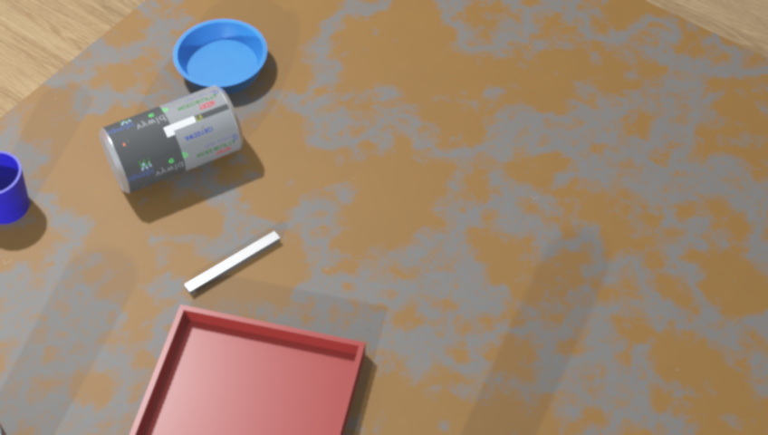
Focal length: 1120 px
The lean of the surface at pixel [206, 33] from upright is 22 degrees.
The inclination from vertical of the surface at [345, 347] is 2 degrees.
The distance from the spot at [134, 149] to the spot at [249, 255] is 0.143 m.
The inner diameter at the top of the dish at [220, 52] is 0.088 m.
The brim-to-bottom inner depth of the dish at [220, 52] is 0.019 m.
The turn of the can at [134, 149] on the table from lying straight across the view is 28 degrees.
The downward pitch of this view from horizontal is 54 degrees.
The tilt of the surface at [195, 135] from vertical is 41 degrees.
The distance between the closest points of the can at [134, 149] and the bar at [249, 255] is 0.096 m.
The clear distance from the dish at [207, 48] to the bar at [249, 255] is 0.176 m.
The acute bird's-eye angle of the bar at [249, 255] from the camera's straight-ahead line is 52 degrees.
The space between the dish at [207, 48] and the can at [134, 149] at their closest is 0.022 m.
